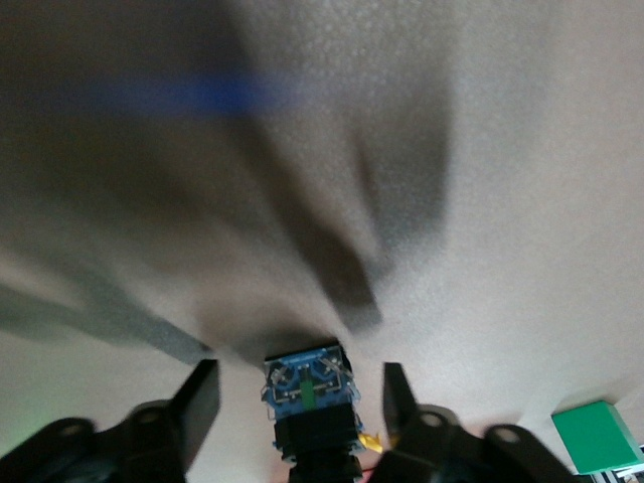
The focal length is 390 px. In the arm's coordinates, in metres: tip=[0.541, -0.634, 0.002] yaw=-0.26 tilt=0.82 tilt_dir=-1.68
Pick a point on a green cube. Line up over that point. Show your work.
Green cube: at (600, 443)
Spot straight below the gripper: (300, 393)
Error right in the image ≈ 0.254 m
Error up in the image ≈ -0.217 m
Image right, in the arm's axes = (cos(yaw), sin(yaw)) = (cos(-0.26), sin(-0.26)) = (0.966, -0.257)
Image up, in the arm's axes = (-sin(yaw), cos(yaw)) = (0.257, 0.966)
Move = error right · image right + error up · image up = 0.254 · (0.966, -0.257) + (-0.217) · (0.257, 0.966) = (0.190, -0.275) m
Goal = tip + move = (0.541, -0.634) + (0.190, -0.275) = (0.731, -0.909) m
Distance to move = √(0.190² + (-0.275)²) = 0.334 m
Lined up to begin with (within 0.02 m)? 0.334 ≥ 0.02, so no
